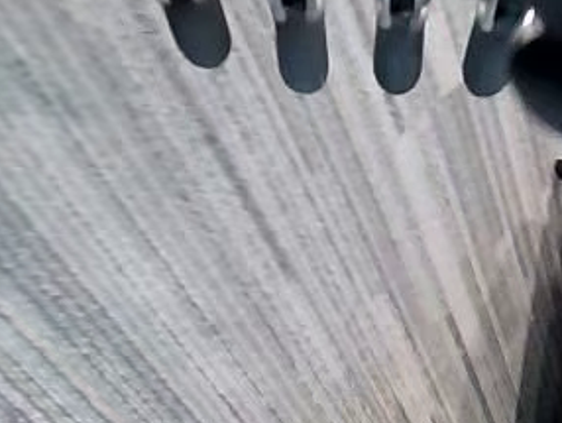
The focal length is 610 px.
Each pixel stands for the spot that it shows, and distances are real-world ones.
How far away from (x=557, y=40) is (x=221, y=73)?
0.43 meters

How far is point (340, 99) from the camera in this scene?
1.780ft

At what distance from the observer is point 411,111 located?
597mm

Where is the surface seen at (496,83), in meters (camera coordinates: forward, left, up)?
(0.154, -0.054, 0.032)

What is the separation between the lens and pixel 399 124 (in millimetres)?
589

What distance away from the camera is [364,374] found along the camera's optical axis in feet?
1.98

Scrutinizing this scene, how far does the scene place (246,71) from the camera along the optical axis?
49.0cm

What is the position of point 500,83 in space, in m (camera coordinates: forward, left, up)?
(0.154, -0.055, 0.032)

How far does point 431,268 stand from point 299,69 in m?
0.52

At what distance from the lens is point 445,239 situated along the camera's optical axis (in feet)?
2.15

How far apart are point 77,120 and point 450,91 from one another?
0.37 metres

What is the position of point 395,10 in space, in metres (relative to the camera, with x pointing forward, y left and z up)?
(0.144, -0.027, 0.045)

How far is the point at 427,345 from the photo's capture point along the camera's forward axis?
66.1cm

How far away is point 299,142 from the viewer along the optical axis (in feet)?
1.72

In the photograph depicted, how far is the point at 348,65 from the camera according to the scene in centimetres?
54.5
